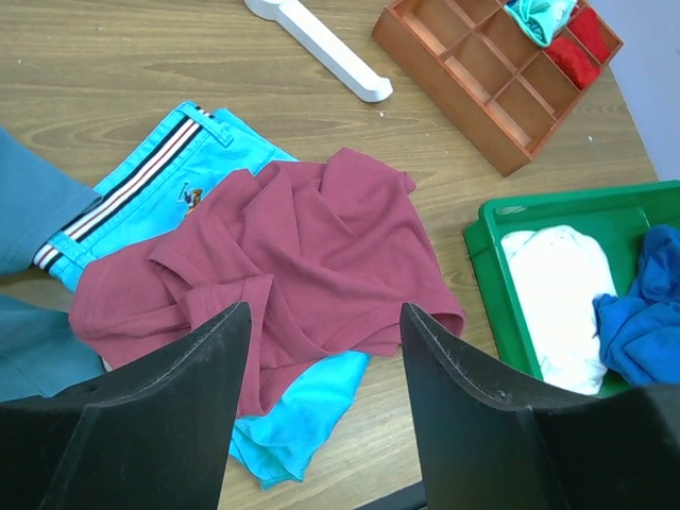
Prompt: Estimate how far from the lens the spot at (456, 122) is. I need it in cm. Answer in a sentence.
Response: The distance from the camera to the spot at (456, 122) is 54.8 centimetres.

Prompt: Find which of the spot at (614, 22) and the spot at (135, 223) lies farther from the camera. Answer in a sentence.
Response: In this photo, of the spot at (614, 22) and the spot at (135, 223), the more distant one is the spot at (614, 22).

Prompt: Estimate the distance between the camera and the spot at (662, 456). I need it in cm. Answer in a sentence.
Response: The z-distance from the camera to the spot at (662, 456) is 3.2 centimetres.

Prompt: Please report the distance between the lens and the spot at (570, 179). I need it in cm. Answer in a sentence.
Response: The distance from the camera to the spot at (570, 179) is 60.3 centimetres.

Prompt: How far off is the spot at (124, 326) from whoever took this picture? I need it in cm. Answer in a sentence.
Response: Looking through the camera, the spot at (124, 326) is about 29.9 centimetres away.

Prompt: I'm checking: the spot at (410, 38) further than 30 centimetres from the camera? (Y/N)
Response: Y

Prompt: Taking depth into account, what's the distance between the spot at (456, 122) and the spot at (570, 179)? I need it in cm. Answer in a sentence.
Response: Between the spot at (456, 122) and the spot at (570, 179), the distance is 20.0 centimetres.

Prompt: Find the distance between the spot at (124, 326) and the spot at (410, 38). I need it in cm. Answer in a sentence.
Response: Taking depth into account, the spot at (124, 326) and the spot at (410, 38) are 45.4 centimetres apart.

